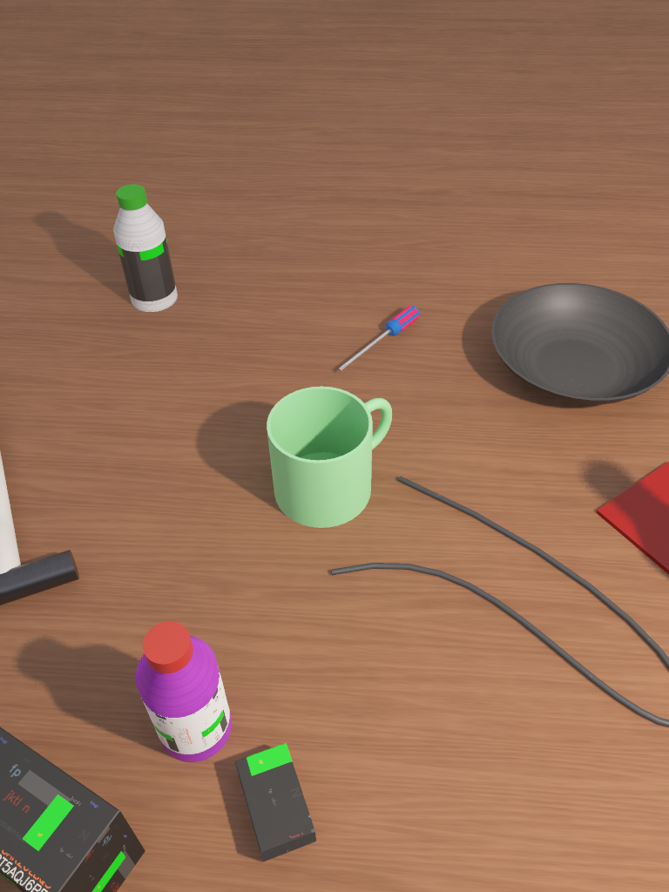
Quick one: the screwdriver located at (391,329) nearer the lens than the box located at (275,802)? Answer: No
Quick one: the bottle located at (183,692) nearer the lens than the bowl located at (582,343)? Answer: Yes
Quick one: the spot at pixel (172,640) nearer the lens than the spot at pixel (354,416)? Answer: Yes
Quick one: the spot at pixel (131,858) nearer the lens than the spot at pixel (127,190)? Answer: Yes
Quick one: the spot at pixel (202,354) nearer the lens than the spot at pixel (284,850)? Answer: No
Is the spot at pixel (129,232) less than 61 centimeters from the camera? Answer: No
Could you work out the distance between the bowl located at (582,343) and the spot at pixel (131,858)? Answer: About 65.6 centimeters
